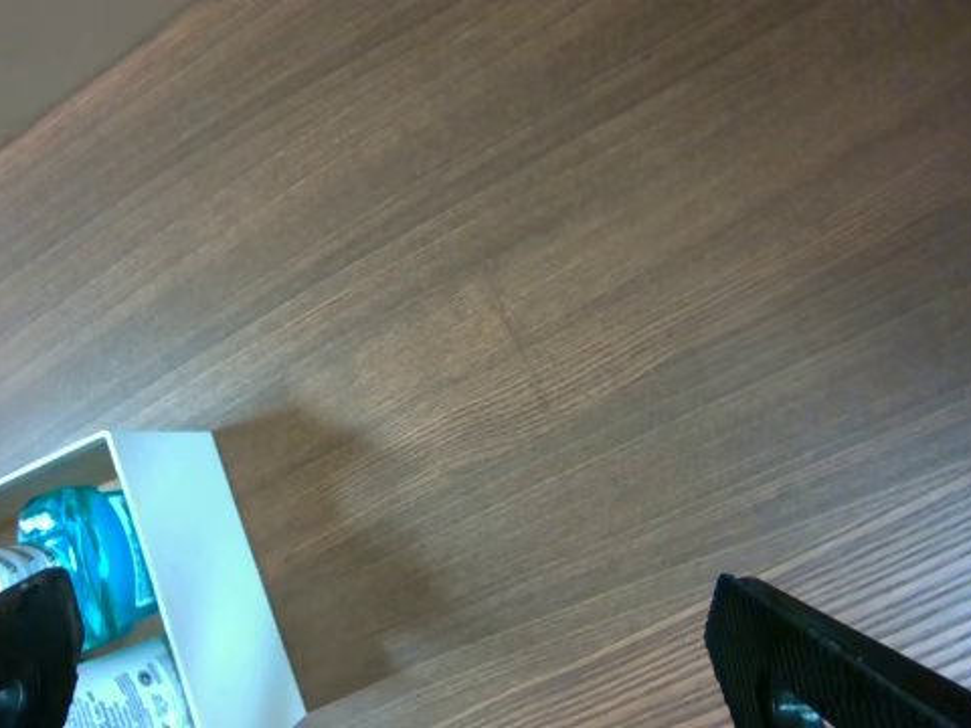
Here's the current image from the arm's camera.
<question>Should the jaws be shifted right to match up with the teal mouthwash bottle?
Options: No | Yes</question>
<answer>No</answer>
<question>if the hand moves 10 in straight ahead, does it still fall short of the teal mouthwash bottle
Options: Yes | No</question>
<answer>No</answer>
